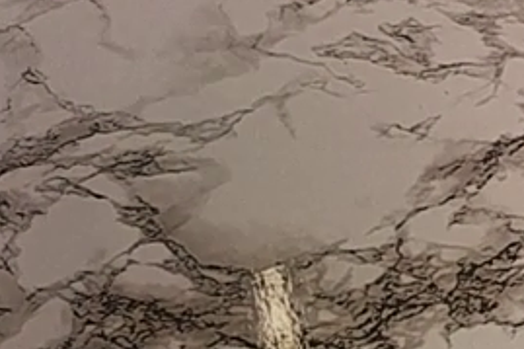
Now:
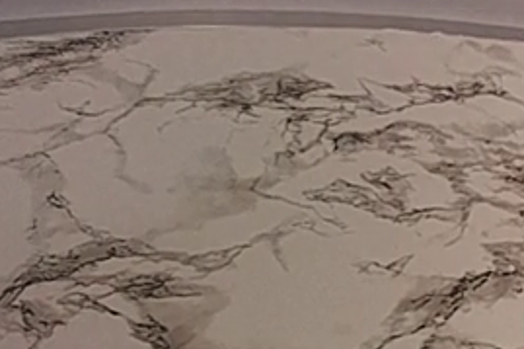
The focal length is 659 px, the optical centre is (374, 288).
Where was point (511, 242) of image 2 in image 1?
out of view
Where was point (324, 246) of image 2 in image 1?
[337, 108]
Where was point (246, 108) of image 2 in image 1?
out of view
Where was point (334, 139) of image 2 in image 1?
out of view
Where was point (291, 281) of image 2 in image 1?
[300, 149]
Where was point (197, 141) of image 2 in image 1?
out of view
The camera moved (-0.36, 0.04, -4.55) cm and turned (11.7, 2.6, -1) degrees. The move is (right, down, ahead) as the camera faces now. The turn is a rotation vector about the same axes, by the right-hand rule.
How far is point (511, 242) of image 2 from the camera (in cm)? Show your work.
Match in image 1: out of view, so can't triangulate
Depth ~ 41.7 cm
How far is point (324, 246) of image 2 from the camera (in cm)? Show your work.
Match in image 1: (337, 108)
Lens distortion: small
Corrected for the turn = (337, 108) rotated by (-11.7, -2.6, 1) degrees = (310, 246)
Disparity in x = 310 - 324 = -14 px
Pixels from centre = 310 - 374 = -64 px
Depth = (focal length * move right - pixels from centre * move ahead) / disparity = (659 * (-0.36) - (-64) * (-4.55)) / (-14) = (-237.24 - 291.2) / (-14) = -528.44 / (-14) = 37.7 cm
